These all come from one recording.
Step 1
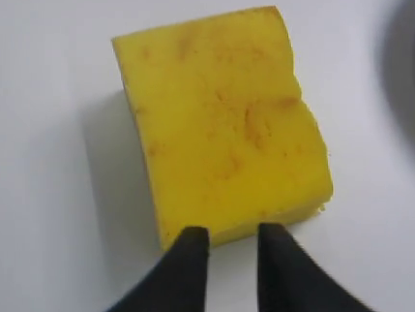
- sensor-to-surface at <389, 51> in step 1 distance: 35.4 cm
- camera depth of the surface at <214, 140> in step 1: 25.5 cm
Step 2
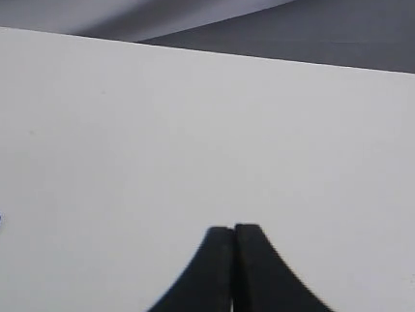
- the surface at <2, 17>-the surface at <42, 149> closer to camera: The surface at <42, 149>
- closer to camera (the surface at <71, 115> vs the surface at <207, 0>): The surface at <71, 115>
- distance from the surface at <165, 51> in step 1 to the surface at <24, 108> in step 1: 11.2 cm
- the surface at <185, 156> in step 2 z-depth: 46.5 cm
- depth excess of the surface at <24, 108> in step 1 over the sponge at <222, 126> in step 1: 6.2 cm
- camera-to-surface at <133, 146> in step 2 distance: 47.8 cm
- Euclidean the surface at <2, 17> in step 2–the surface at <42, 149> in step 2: 80.8 cm
